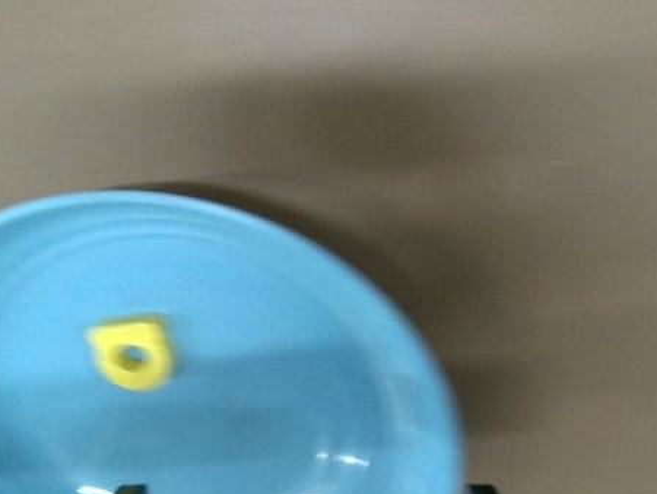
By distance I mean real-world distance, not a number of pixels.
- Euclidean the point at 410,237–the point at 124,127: 9.6 cm
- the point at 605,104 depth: 16.9 cm
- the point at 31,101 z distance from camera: 17.7 cm
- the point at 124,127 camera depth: 17.8 cm
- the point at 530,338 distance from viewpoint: 19.6 cm
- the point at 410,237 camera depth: 18.5 cm
